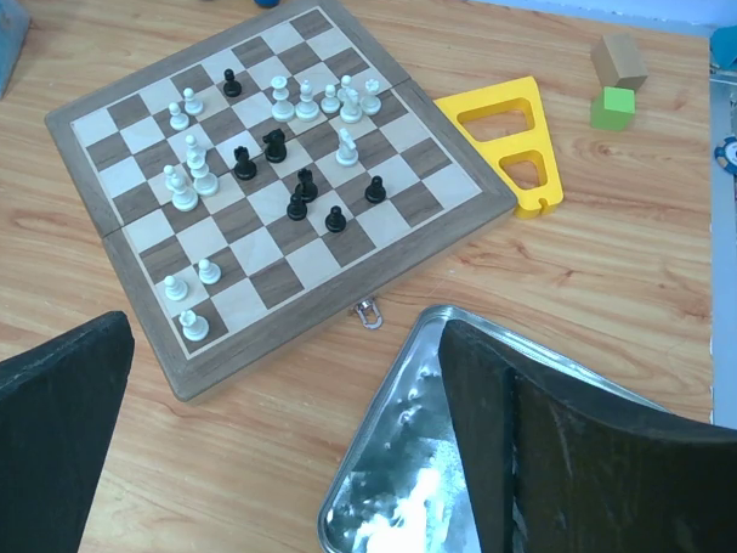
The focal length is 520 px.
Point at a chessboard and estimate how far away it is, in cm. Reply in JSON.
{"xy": [262, 285], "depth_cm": 37.6}
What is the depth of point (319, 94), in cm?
44.6
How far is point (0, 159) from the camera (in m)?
0.47
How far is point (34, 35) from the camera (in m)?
0.53
